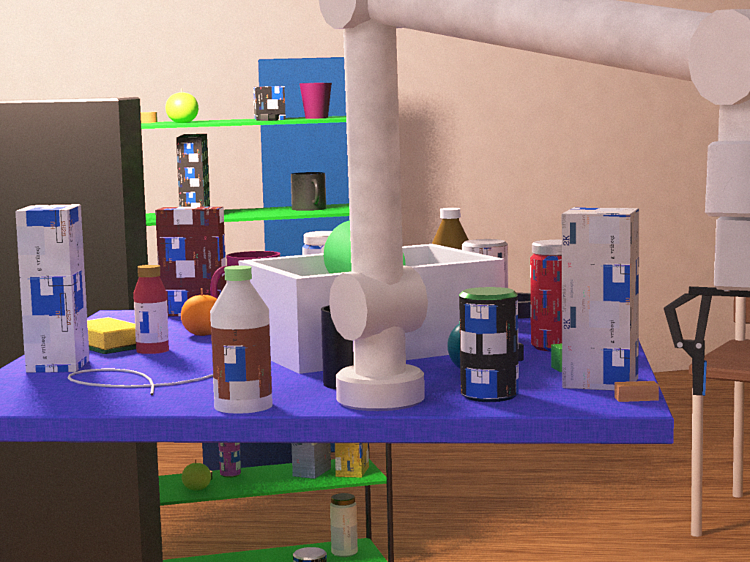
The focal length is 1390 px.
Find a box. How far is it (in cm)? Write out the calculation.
Pixel: (600, 297)
Opposite edges: (600, 208), (600, 389)
Size in pixels = 389 - 208 = 181 px
Real size ≈ 21.0 cm
Distance = focal length × real size / size in pixels = 1390 × 21.0 / 181 = 161.3 cm
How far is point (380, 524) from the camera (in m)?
3.85
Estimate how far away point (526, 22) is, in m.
1.29
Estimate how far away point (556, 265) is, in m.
1.81
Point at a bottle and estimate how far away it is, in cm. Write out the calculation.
Pixel: (151, 312)
Opposite edges: (148, 265), (152, 353)
Size in pixels = √((152 - 148)² + (353 - 265)²) = 88 px
Real size ≈ 12.0 cm
Distance = focal length × real size / size in pixels = 1390 × 12.0 / 88 = 189.5 cm
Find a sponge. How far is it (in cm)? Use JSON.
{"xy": [110, 335], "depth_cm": 188.9}
